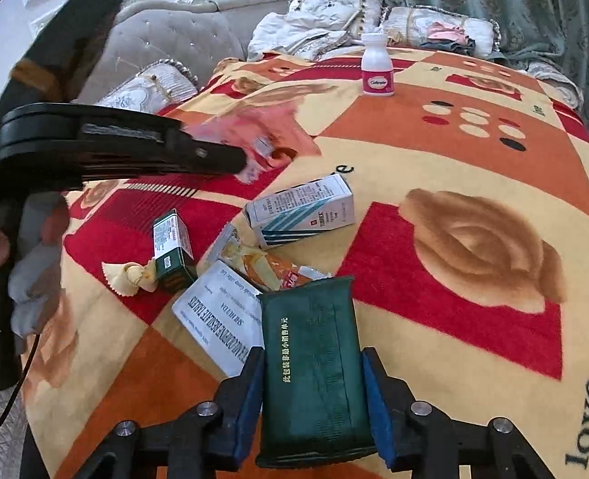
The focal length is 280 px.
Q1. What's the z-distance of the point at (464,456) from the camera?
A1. roughly 0.050 m

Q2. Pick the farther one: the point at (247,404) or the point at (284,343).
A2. the point at (284,343)

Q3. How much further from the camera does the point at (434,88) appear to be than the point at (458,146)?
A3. roughly 0.140 m

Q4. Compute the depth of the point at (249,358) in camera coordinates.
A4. roughly 0.103 m

